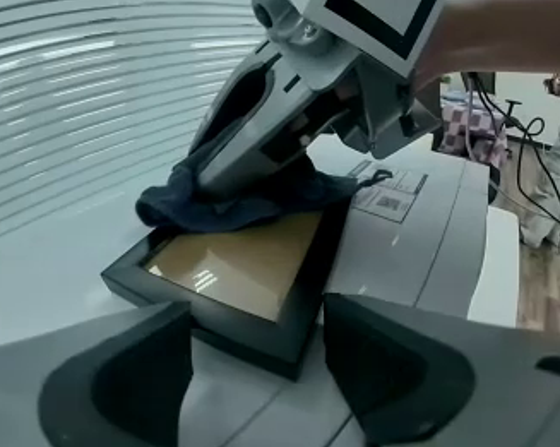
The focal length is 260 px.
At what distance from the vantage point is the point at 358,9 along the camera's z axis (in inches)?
3.03

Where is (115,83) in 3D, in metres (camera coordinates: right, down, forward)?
(-0.278, -0.229, 0.340)

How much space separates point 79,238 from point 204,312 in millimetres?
148

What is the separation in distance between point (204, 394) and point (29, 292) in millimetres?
139

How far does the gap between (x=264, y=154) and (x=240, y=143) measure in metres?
0.01

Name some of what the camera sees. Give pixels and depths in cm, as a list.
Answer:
- dark cloth (233, 202): 17.1 cm

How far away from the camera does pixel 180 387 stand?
0.266 ft

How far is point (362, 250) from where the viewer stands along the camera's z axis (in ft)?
0.55

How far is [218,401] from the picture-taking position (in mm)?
99

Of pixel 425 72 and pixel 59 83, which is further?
pixel 59 83

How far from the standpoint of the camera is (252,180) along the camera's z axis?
0.526 ft

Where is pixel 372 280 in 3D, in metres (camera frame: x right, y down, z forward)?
(0.053, 0.033, 0.149)

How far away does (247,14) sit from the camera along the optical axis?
467mm

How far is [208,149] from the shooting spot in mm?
168

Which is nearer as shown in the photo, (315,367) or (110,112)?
(315,367)

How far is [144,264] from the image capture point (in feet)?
0.41

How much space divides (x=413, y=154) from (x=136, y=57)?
1.520 ft

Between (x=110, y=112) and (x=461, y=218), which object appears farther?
(x=110, y=112)
